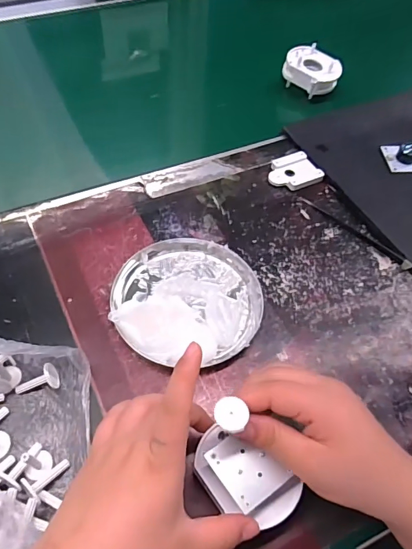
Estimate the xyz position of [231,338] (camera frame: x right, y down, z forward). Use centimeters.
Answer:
(2.1, 5.4, 35.1)

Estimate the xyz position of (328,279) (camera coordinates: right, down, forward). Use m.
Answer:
(0.114, 0.006, 0.397)

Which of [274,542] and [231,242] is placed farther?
[231,242]

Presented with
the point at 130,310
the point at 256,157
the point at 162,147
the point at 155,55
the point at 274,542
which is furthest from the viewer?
the point at 162,147

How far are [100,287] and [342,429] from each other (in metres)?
0.235

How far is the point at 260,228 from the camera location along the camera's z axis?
0.429 metres

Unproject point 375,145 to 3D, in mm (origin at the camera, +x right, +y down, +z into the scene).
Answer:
(194, -147, 504)

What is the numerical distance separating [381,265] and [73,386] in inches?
11.92

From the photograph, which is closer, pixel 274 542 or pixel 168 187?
pixel 274 542

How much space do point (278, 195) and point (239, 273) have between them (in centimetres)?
11.6

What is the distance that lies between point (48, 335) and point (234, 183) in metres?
0.254

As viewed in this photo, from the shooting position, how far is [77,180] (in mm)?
453

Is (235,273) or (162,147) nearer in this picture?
(235,273)

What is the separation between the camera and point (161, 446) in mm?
223

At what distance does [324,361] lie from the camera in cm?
34.7

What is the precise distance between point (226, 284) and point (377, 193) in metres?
0.198

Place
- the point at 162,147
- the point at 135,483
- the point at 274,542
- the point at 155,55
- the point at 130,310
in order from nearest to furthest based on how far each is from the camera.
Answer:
the point at 135,483 → the point at 274,542 → the point at 130,310 → the point at 155,55 → the point at 162,147

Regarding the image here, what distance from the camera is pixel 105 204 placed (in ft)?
1.419

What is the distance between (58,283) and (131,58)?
58.6cm

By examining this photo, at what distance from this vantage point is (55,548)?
19.4 centimetres

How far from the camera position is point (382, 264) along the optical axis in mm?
412

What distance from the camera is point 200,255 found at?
0.402 meters

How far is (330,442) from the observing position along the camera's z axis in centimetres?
23.4
